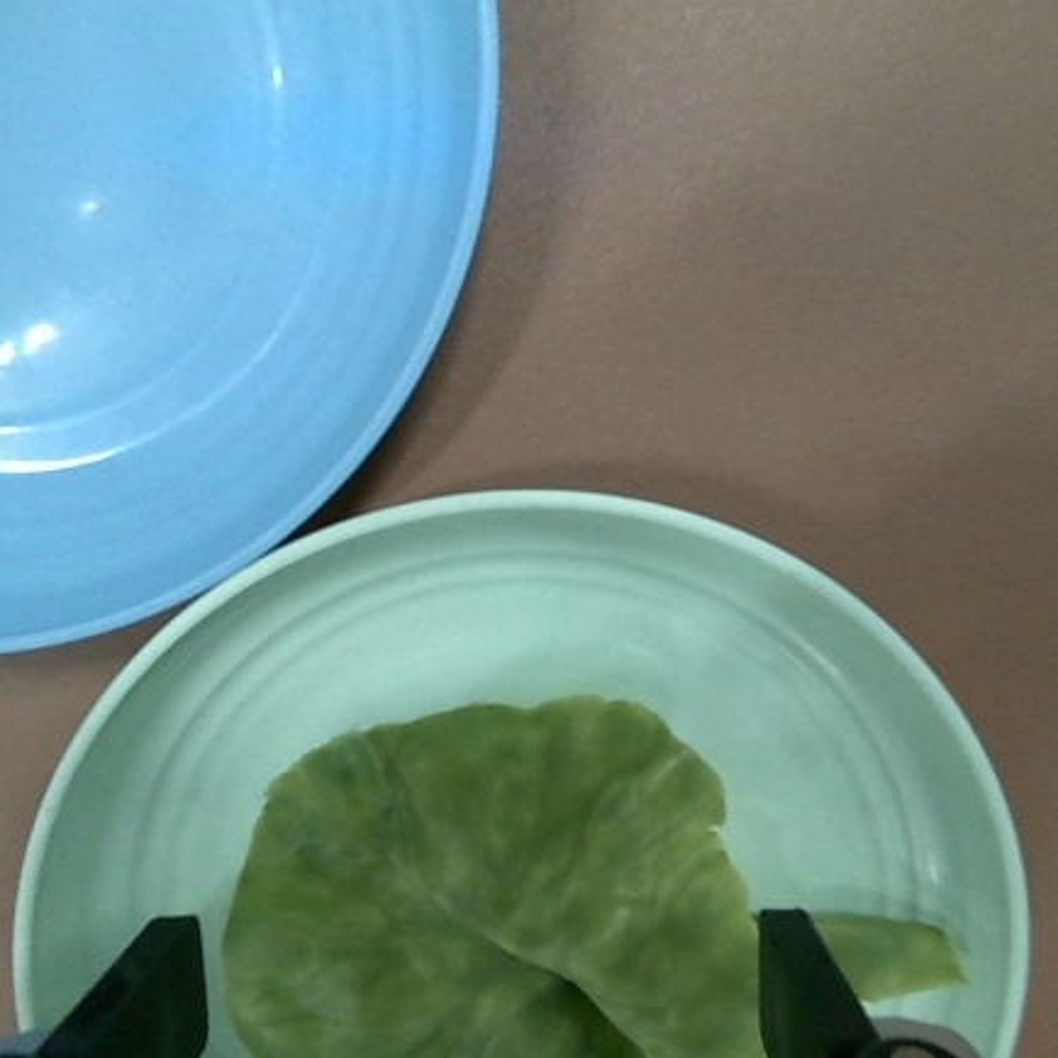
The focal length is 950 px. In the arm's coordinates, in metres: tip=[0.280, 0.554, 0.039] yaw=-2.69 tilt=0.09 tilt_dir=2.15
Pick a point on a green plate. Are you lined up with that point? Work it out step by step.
Green plate: at (493, 578)
Going straight down, the gripper lands at: (489, 869)
Offset right in the picture ≈ 0.002 m
Offset up in the picture ≈ 0.056 m
Picture right, in the arm's axes = (cos(yaw), sin(yaw)) = (cos(-2.69), sin(-2.69)) = (-0.900, -0.436)
Picture up, in the arm's axes = (-sin(yaw), cos(yaw)) = (0.436, -0.900)
Move = offset right × picture right + offset up × picture up = 0.002 × (-0.900, -0.436) + 0.056 × (0.436, -0.900) = (0.023, -0.051) m
Target = tip + move = (0.280, 0.554) + (0.023, -0.051) = (0.303, 0.503) m
Distance to move = √(0.023² + (-0.051)²) = 0.056 m
Lined up (within 0.02 m)? 0.056 ≥ 0.02, so no
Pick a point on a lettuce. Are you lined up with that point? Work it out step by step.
Lettuce: at (493, 932)
Going straight down, the gripper lands at: (489, 869)
Offset right in the picture ≈ 0.001 m
Offset up in the picture ≈ -0.013 m
Picture right, in the arm's axes = (cos(yaw), sin(yaw)) = (cos(-2.69), sin(-2.69)) = (-0.900, -0.436)
Picture up, in the arm's axes = (-sin(yaw), cos(yaw)) = (0.436, -0.900)
Move = offset right × picture right + offset up × picture up = 0.001 × (-0.900, -0.436) + (-0.013) × (0.436, -0.900) = (-0.007, 0.011) m
Target = tip + move = (0.280, 0.554) + (-0.007, 0.011) = (0.273, 0.565) m
Distance to move = √((-0.007)² + 0.011²) = 0.013 m
Lined up (within 0.02 m)? 0.013 < 0.02, so yes
